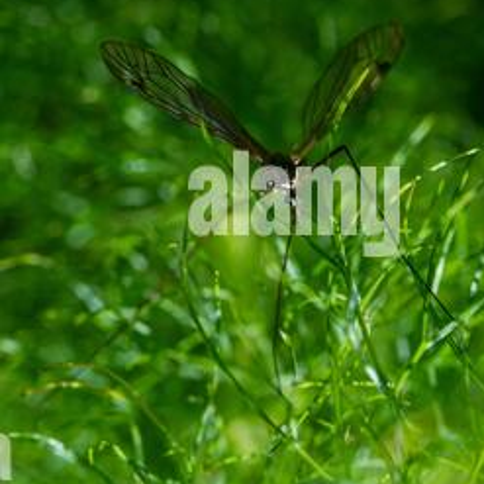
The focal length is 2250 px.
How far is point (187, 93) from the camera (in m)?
0.193
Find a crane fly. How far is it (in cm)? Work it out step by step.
Location: (318, 108)
Opposite edges: (102, 57), (451, 316)
Span in the image = sqrt((451 - 102)^2 + (316 - 57)^2) = 435 px
Actual span ≈ 3.9 cm
Distance from the camera = focal length * actual span / span in the image = 2250 * 3.9 / 435 = 20.2 cm
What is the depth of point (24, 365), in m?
0.261
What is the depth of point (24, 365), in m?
0.261
